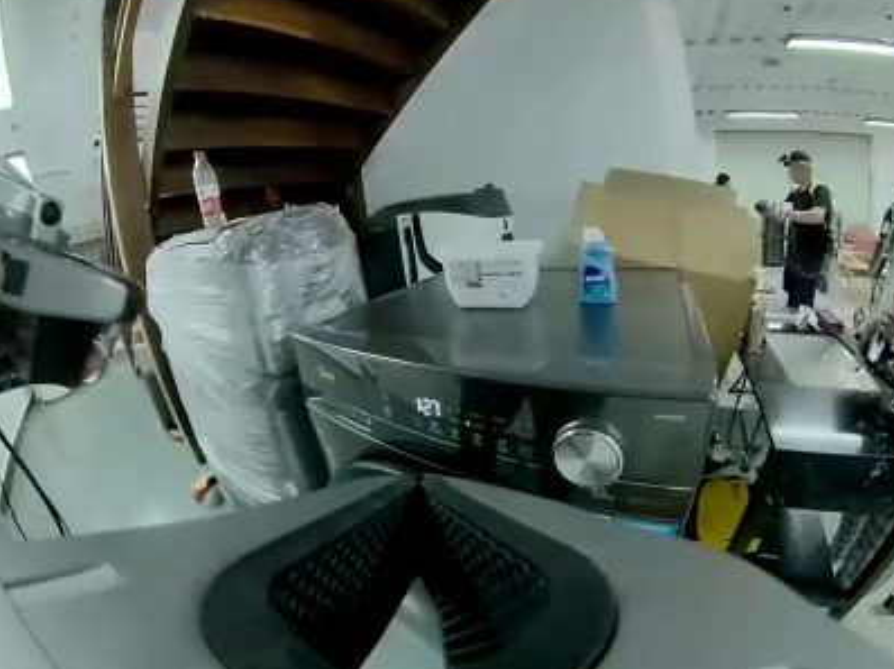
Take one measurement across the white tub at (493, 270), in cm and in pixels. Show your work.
True span ≈ 15.1 cm
Opposite edges: (443, 273), (537, 273)
Span in pixels = 537 − 443 = 94 px
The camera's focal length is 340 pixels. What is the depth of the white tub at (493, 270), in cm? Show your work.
Depth = focal length × true span ÷ span in pixels = 340 × 15.1 ÷ 94 = 54.6 cm
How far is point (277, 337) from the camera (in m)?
0.825
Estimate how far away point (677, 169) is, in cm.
130.3
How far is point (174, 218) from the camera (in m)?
1.416
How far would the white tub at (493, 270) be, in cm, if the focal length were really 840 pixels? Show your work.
Depth = focal length × true span ÷ span in pixels = 840 × 15.1 ÷ 94 = 134.9 cm
